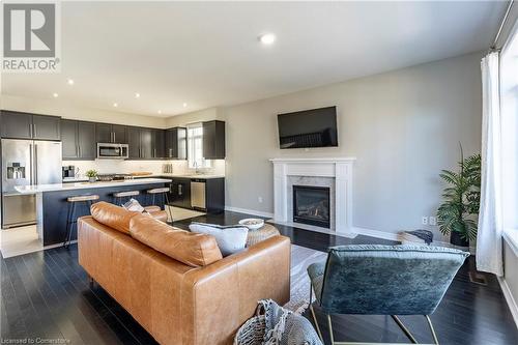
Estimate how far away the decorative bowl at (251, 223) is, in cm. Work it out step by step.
Edge pixels: (238, 222), (264, 224)
Real size ≈ 33.6 cm
Size in the image = sqrt((264 - 238)^2 + (224 - 222)^2) = 26 px
Focal length ≈ 250 px
Depth = focal length * real size / size in the image = 250 * 33.6 / 26 = 323.1 cm
